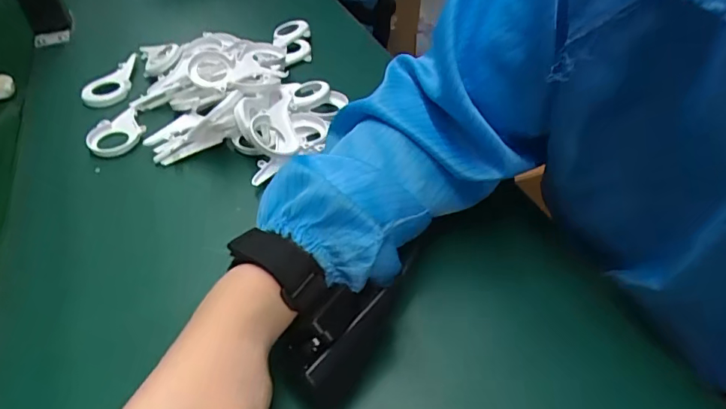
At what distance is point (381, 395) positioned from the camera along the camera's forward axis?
28.7cm

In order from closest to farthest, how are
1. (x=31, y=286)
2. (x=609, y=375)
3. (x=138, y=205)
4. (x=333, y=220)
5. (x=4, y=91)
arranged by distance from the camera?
(x=333, y=220) < (x=609, y=375) < (x=31, y=286) < (x=138, y=205) < (x=4, y=91)

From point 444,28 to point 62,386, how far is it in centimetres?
31.2

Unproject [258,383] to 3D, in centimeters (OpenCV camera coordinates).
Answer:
(-4.7, 8.1, 22.6)

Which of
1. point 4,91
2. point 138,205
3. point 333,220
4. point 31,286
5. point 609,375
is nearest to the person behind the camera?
point 333,220

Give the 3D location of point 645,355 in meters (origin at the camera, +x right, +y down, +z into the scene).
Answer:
(0.174, 0.093, 0.307)

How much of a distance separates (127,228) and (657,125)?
368 millimetres

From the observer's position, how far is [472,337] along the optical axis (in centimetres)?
32.2

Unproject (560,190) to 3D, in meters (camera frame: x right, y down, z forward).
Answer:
(0.137, -0.010, 0.346)

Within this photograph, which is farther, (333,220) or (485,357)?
(485,357)

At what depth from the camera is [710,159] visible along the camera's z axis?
23.3cm

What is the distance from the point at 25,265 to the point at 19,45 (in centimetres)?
36.4

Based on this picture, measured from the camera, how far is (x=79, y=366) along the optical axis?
29.4 centimetres

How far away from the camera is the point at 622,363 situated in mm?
306

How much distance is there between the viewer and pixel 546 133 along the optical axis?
31.6 cm

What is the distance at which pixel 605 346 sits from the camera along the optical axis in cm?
31.5

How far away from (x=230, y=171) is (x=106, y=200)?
102 mm

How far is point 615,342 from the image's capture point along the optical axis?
317mm

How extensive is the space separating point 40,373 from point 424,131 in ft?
0.910

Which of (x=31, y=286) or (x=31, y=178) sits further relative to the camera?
(x=31, y=178)

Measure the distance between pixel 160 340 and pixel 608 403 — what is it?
10.54 inches

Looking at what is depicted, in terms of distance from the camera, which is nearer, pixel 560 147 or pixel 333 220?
pixel 333 220

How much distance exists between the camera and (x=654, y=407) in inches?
11.24
